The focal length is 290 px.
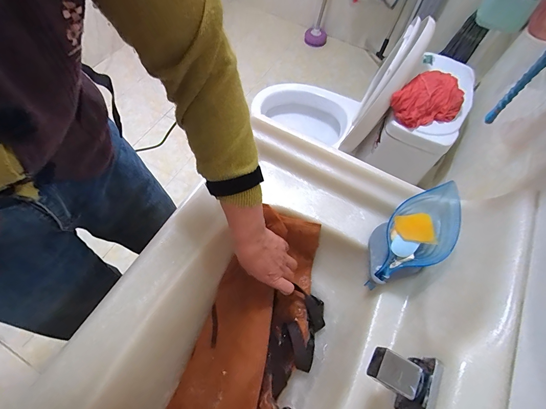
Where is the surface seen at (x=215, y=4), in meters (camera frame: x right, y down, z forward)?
(-0.052, -0.179, 0.262)

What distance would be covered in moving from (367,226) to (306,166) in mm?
152

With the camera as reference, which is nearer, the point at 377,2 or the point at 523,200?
the point at 523,200

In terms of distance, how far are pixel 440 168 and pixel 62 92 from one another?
97.7 centimetres

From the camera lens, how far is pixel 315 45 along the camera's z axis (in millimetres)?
2053

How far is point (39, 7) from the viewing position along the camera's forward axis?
0.18m

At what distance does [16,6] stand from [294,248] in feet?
1.47

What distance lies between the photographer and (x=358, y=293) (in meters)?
0.50

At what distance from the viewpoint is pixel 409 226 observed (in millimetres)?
431

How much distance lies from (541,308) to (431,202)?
0.19 metres

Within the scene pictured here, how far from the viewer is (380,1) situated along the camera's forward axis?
1.75m

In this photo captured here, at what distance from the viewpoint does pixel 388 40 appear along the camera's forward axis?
1789 millimetres

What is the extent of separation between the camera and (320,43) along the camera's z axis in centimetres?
205.6

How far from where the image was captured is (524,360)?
0.41 m

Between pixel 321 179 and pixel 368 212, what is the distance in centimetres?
10.2

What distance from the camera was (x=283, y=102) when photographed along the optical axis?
55.47 inches

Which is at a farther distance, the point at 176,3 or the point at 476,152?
the point at 476,152

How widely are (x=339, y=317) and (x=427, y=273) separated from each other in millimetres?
174

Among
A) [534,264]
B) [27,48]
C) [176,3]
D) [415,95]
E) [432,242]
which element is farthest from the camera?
[415,95]

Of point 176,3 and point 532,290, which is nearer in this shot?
point 176,3

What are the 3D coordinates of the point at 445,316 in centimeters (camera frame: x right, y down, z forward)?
(21.5, 13.9, 36.5)

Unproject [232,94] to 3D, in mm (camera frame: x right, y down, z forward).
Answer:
(-44, -119, 317)

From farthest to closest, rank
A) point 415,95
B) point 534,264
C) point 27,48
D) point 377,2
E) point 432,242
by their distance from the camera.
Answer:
point 377,2 > point 415,95 > point 432,242 > point 534,264 > point 27,48
